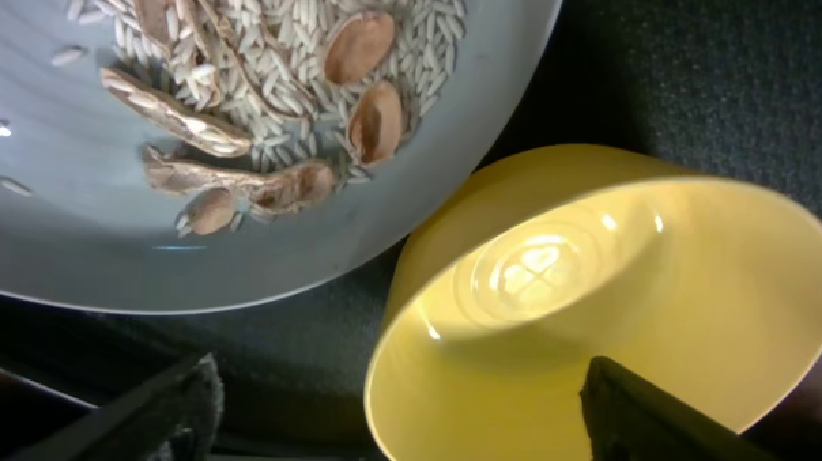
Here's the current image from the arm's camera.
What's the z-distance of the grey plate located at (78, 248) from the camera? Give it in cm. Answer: about 12.5 centimeters
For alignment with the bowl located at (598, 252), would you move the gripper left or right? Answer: right
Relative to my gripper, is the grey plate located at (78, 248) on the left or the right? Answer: left
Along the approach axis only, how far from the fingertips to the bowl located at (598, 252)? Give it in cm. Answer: about 6.1 centimeters
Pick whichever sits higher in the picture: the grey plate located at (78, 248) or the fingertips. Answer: the grey plate located at (78, 248)
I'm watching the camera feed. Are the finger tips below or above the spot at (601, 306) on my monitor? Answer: below
